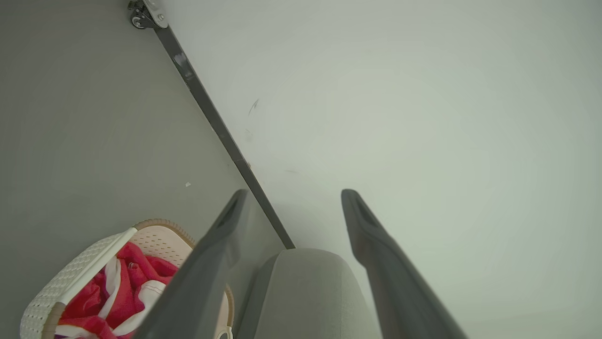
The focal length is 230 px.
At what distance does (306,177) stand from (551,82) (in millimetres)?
712

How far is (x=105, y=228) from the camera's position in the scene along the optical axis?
41.1 cm

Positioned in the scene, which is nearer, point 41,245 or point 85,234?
point 41,245

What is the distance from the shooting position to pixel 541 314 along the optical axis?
102.2 centimetres

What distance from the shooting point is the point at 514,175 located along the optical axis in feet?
2.224

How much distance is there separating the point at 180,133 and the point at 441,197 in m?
0.840

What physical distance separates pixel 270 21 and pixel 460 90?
0.523 m

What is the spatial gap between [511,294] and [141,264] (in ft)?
4.601

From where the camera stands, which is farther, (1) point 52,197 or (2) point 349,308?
(2) point 349,308

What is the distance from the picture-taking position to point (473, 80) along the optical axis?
57.7cm

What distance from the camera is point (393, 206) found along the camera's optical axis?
82.9cm

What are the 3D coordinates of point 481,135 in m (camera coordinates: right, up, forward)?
(0.515, 0.080, 0.642)

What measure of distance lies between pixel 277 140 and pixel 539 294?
1313 mm

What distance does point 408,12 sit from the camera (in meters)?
0.525

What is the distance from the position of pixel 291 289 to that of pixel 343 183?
372mm

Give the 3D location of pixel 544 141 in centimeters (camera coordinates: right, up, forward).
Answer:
(67.9, 6.4, 61.1)

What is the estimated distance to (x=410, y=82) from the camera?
60.6 cm

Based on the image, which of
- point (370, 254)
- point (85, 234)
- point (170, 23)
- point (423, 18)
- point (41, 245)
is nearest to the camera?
point (370, 254)

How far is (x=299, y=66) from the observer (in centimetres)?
62.8

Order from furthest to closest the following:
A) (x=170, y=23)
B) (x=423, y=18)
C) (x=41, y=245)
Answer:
(x=170, y=23)
(x=423, y=18)
(x=41, y=245)

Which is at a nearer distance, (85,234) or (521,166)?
(85,234)

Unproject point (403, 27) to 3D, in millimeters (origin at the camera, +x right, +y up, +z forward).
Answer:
(248, 326, 543)

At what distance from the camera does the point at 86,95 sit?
1.415 feet
